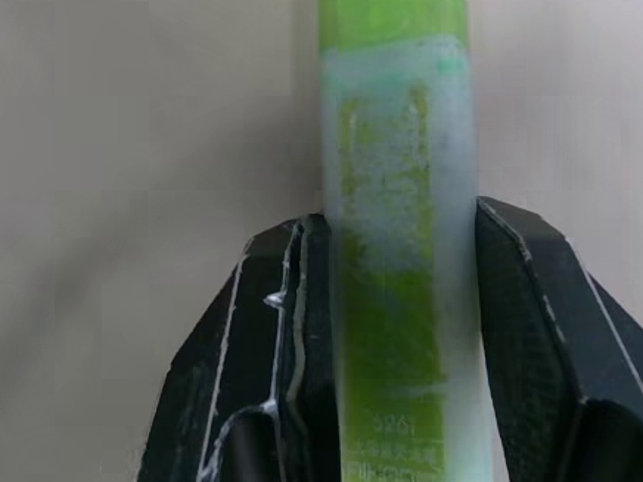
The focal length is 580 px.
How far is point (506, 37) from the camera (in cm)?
10.6
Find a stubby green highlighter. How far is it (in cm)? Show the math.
Location: (393, 167)
Opposite edges: (325, 191), (477, 183)
Apparent size = √((477 - 325)² + (191 - 183)²) = 152 px
Real size ≈ 2.4 cm
Depth = focal length × real size / apparent size = 580 × 2.4 / 152 = 9.2 cm
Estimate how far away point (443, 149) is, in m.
0.09
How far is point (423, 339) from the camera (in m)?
0.09
